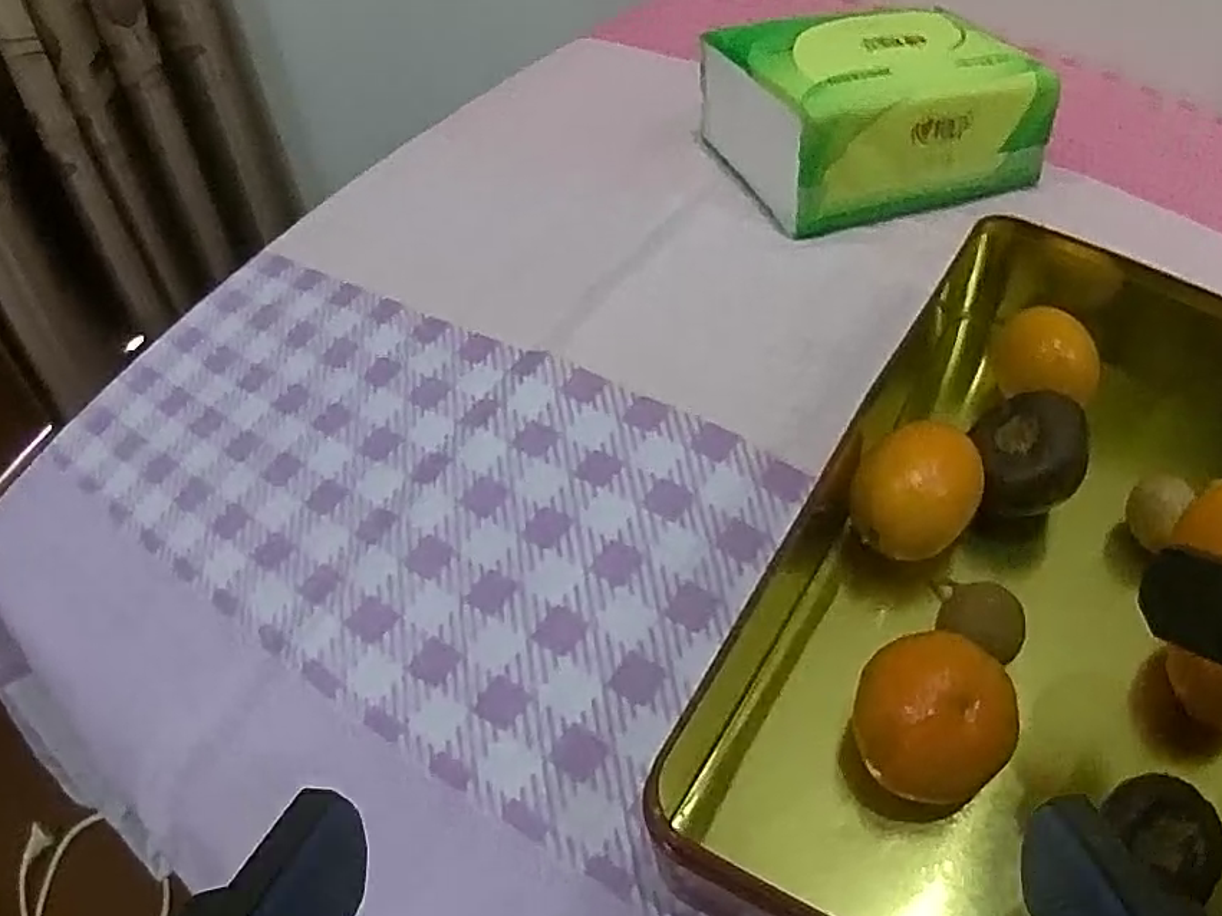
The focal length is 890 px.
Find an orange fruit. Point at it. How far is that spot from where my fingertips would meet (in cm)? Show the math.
Where the fingertips would meet: pixel (688, 782), depth: about 13.1 cm
Orange fruit: pixel (938, 718), depth: about 19.2 cm
Ahead = object depth - fingertip depth = 19.2 - 13.1 = 6.1 cm
Right of the fingertips: about 5.6 cm
Down from the fingertips: about 0.3 cm
Distance = sqrt(ahead^2 + right^2 + down^2) = sqrt(6.1^2 + 5.6^2 + 0.3^2) = 8.3 cm
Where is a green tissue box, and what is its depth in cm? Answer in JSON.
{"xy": [873, 115], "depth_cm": 30.5}
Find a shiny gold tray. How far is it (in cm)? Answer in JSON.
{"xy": [761, 796], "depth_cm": 21.5}
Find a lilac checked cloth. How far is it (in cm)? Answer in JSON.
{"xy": [507, 556], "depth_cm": 26.0}
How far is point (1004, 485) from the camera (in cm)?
24.2
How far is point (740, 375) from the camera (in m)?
0.30
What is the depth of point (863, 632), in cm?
24.1
